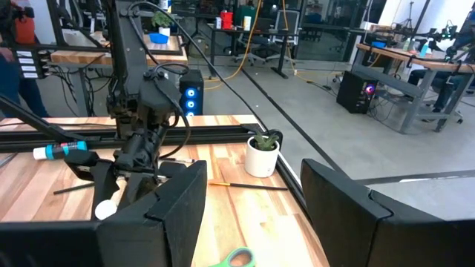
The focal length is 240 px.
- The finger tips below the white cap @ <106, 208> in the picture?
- No.
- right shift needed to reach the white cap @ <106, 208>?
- No
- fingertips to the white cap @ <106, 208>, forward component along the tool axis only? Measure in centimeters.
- Roughly 18 cm.
